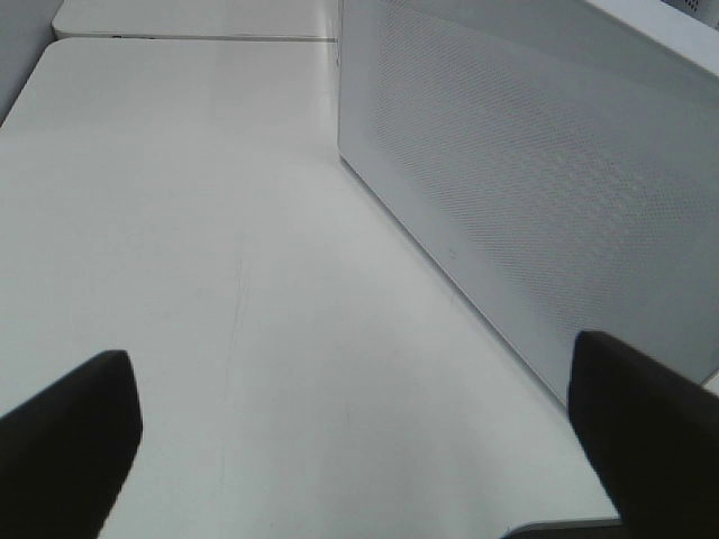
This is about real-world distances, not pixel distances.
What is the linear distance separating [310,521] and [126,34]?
61.9 centimetres

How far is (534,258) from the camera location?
14.13 inches

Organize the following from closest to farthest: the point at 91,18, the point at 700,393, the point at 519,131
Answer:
the point at 700,393, the point at 519,131, the point at 91,18

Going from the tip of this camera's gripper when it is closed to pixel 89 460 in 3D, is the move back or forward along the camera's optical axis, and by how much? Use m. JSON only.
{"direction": "back", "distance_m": 0.020}

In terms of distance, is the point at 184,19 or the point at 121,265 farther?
the point at 184,19

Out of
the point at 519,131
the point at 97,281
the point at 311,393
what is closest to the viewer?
the point at 519,131

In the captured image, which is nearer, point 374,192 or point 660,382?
point 660,382

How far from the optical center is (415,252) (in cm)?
48.6

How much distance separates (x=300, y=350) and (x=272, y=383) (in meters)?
0.033

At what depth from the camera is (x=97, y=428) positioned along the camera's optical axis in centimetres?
10.3

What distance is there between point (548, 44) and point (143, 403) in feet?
1.115

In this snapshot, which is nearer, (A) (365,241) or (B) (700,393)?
(B) (700,393)

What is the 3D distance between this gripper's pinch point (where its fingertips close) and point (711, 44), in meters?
0.221

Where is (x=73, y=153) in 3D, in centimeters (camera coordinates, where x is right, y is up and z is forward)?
(-28.0, 9.1, 55.1)

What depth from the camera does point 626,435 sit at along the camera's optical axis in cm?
10.1

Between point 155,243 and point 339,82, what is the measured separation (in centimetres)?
21.4

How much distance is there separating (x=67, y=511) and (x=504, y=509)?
316 millimetres

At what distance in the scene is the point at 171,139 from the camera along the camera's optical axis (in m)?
0.572

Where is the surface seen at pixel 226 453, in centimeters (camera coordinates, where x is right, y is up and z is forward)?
(-8.6, -13.6, 36.6)

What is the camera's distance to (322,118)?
0.607 meters

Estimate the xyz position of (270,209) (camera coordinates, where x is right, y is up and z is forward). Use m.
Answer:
(-0.081, 0.033, 0.513)

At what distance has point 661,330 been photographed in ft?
0.963

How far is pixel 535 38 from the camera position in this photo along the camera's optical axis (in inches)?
11.50

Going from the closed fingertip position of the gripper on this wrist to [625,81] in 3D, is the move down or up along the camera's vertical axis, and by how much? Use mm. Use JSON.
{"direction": "up", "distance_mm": 107}

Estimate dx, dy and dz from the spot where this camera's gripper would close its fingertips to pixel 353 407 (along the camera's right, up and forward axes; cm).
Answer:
(-0.3, -8.2, 26.9)

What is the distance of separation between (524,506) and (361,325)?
16.6 centimetres

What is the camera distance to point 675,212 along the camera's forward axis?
0.855 feet
